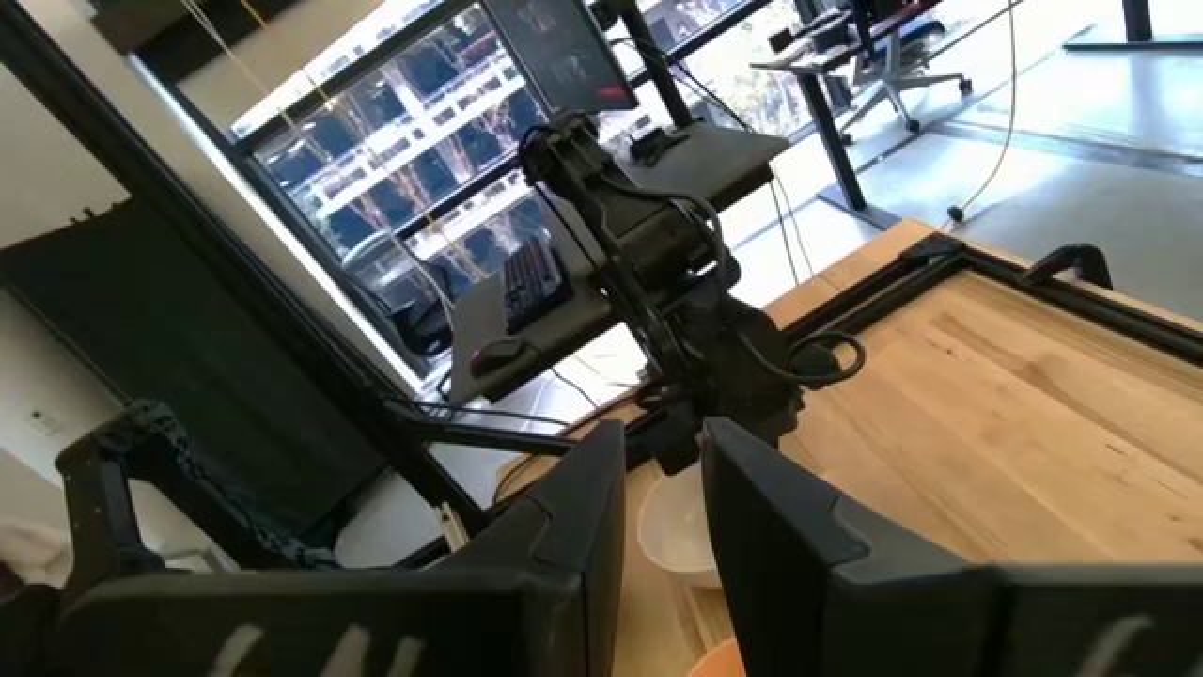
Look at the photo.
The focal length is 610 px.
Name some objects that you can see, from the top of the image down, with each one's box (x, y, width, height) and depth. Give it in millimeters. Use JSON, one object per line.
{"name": "black monitor", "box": [483, 0, 154, 113], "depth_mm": 1154}
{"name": "office chair", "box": [840, 0, 132, 145], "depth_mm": 3272}
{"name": "black desk", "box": [750, 0, 190, 229], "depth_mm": 2902}
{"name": "black desk", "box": [449, 122, 340, 282], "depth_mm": 1186}
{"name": "black keyboard", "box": [502, 237, 69, 98], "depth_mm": 1416}
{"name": "office chair", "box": [389, 265, 66, 94], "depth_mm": 3594}
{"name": "black computer mouse", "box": [470, 338, 54, 40], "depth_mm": 1200}
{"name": "white bowl", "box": [637, 463, 83, 126], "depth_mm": 632}

